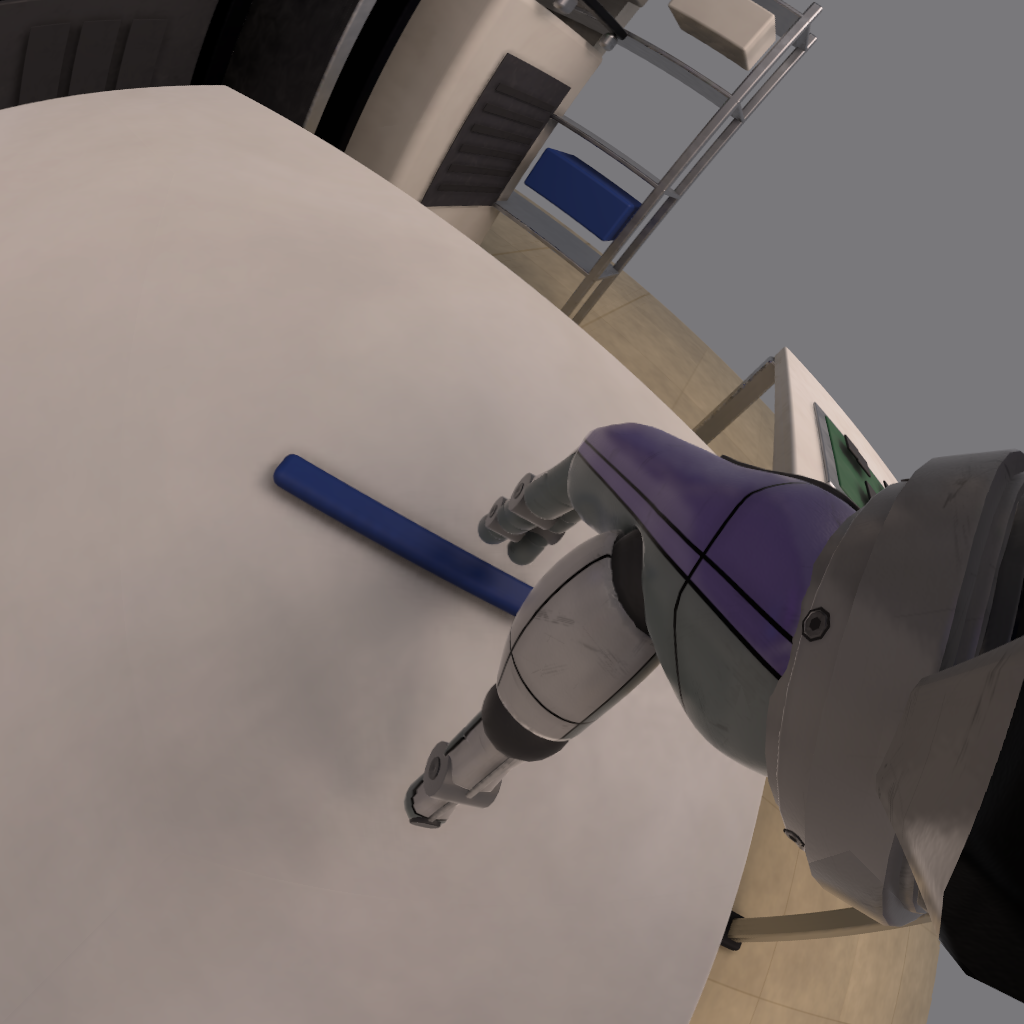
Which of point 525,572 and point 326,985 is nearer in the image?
point 326,985

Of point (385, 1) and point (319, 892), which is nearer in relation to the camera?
point (319, 892)

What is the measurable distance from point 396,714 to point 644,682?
14.0 cm

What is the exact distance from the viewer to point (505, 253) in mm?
2442

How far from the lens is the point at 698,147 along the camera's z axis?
1.320 m

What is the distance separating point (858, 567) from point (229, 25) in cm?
169.3

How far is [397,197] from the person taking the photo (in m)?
0.458

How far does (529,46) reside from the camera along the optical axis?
1058 mm

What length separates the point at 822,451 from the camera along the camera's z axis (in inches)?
29.43

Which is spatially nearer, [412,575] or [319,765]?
[319,765]

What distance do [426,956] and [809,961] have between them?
1.783 meters

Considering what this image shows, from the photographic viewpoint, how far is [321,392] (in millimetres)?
254

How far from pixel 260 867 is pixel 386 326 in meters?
0.312

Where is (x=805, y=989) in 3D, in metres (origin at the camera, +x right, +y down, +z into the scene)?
(0.918, 1.493, 0.848)

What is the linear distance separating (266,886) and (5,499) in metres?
0.182

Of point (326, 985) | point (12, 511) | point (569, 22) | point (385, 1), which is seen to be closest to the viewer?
point (326, 985)

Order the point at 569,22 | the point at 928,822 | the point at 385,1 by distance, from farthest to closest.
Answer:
1. the point at 569,22
2. the point at 385,1
3. the point at 928,822

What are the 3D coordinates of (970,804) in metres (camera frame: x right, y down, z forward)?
(0.016, 0.010, 0.010)

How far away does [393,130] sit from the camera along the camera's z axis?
115.8cm

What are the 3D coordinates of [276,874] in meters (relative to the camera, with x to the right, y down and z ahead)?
(-0.079, 0.122, 0.124)

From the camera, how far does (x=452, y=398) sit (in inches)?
12.11

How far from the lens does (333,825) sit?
5.69 inches

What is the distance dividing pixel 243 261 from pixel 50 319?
0.463 feet
